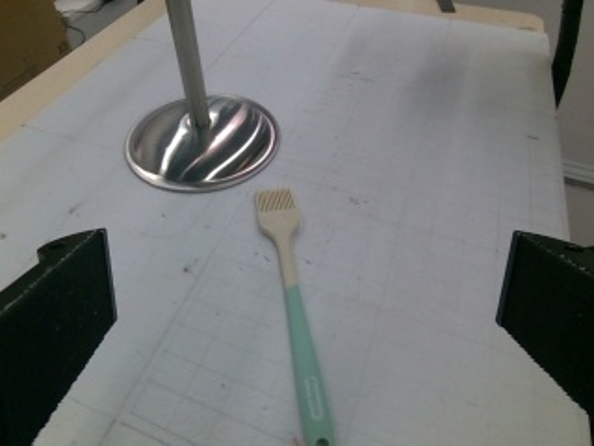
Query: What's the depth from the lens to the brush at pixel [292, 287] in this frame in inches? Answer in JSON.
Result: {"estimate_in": 11.0}
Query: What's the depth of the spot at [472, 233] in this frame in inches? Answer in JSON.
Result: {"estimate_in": 12.6}
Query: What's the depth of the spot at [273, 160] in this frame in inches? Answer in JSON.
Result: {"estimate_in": 14.4}
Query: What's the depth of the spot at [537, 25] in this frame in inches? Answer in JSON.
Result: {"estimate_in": 22.2}
